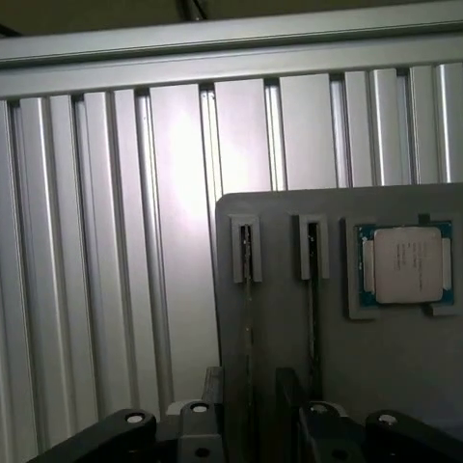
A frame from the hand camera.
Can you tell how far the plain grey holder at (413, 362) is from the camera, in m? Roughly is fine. 0.22 meters
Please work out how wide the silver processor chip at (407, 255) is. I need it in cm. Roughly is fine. 4 centimeters
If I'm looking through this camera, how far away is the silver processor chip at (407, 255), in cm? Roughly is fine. 21 centimeters
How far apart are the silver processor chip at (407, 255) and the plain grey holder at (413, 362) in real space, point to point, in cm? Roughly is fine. 7 centimeters
